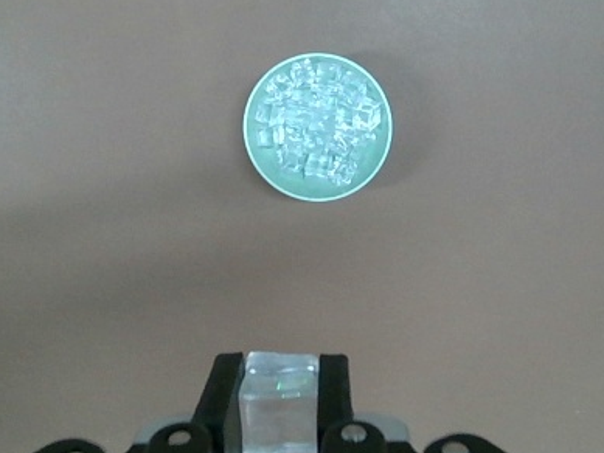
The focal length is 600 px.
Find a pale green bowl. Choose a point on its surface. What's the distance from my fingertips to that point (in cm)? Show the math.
Where the fingertips would meet: pixel (280, 387), depth: about 16.4 cm
Pale green bowl: pixel (250, 127), depth: about 55.0 cm
Forward = object depth - fingertip depth = 55.0 - 16.4 = 38.6 cm
Right of the fingertips: about -5.3 cm
Down from the fingertips: about -9.7 cm
Total distance = sqrt(forward^2 + right^2 + down^2) = sqrt(38.6^2 + (-5.3)^2 + (-9.7)^2) = 40.2 cm
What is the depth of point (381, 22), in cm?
57.2
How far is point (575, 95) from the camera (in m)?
0.573
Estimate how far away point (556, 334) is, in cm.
61.6
